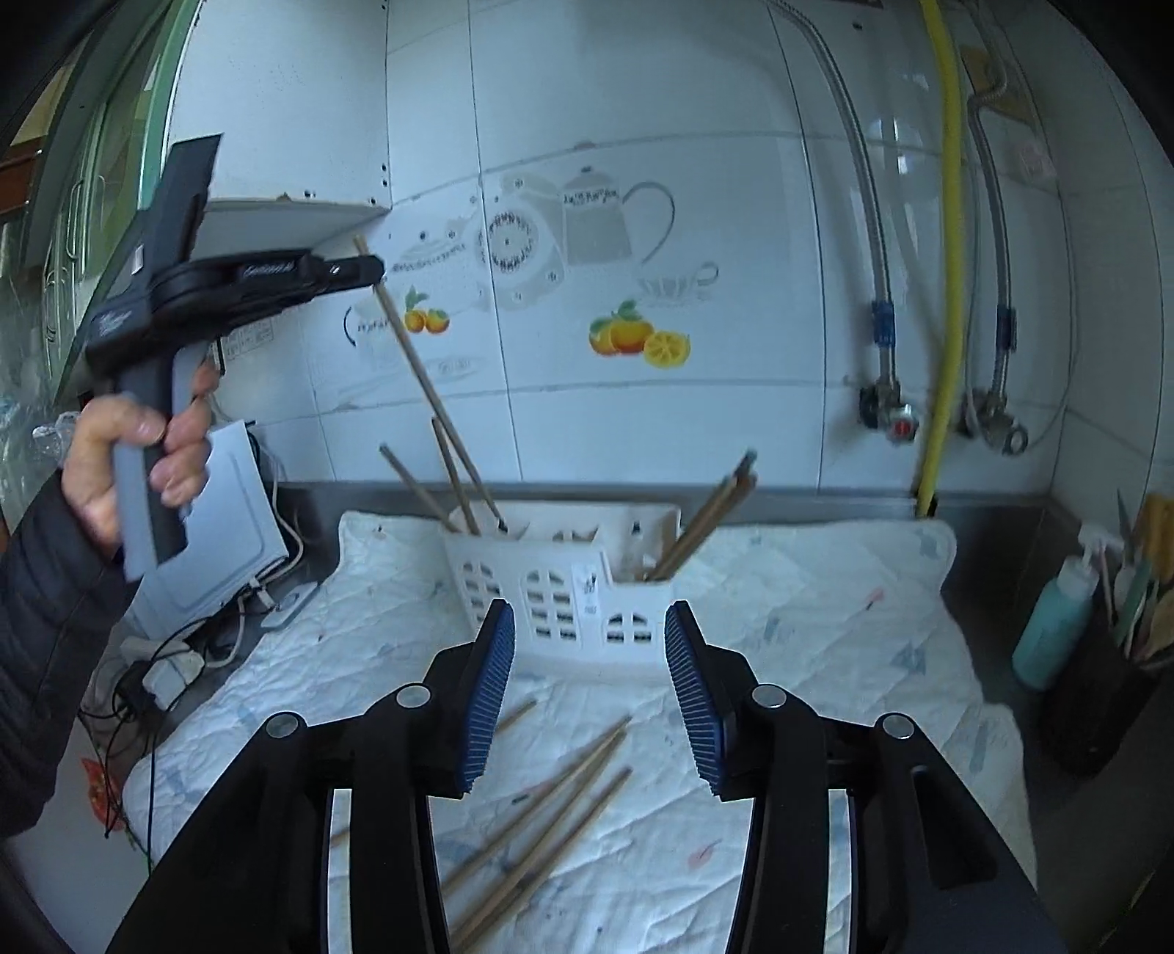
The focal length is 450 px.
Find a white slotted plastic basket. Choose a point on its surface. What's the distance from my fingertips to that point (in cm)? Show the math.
Where the fingertips would meet: pixel (589, 624), depth ~ 12.9 cm
White slotted plastic basket: pixel (569, 564), depth ~ 32.8 cm
Ahead = object depth - fingertip depth = 32.8 - 12.9 = 19.9 cm
Right of the fingertips ~ -1.3 cm
Down from the fingertips ~ 1.1 cm
Distance = sqrt(ahead**2 + right**2 + down**2) = sqrt(19.9**2 + (-1.3)**2 + 1.1**2) = 20.0 cm
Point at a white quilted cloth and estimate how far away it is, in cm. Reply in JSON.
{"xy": [837, 614], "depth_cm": 39.9}
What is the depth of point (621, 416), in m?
0.456
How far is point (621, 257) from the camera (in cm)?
38.7
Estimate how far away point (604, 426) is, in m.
0.466
